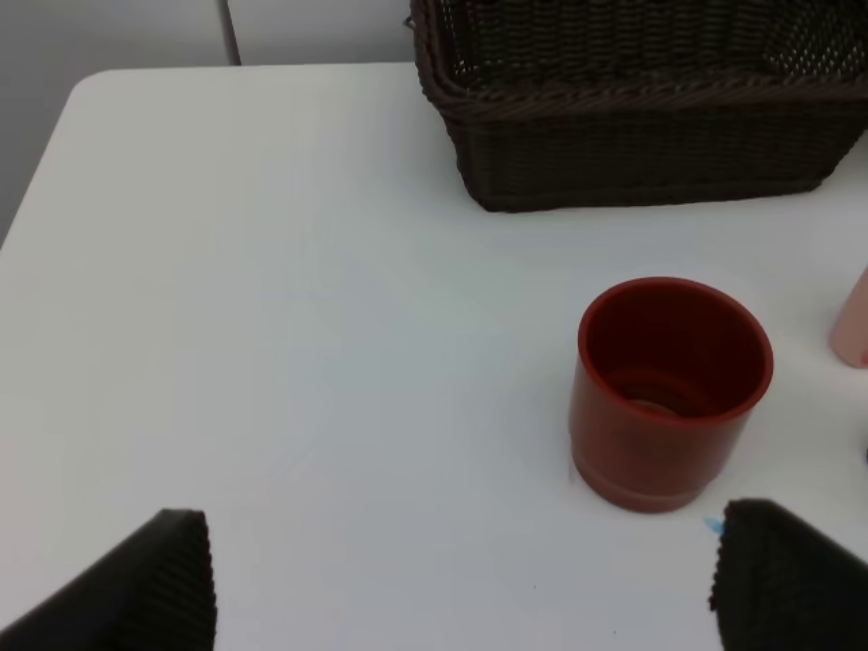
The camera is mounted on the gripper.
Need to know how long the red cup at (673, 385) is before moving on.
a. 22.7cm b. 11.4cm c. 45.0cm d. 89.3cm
b
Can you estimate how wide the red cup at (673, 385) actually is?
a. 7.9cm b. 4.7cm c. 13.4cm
a
